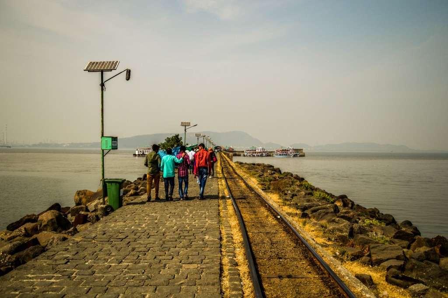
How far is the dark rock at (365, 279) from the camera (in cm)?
503.1
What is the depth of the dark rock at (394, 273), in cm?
553.5
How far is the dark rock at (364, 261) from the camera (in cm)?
613.7
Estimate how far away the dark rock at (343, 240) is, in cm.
749.2
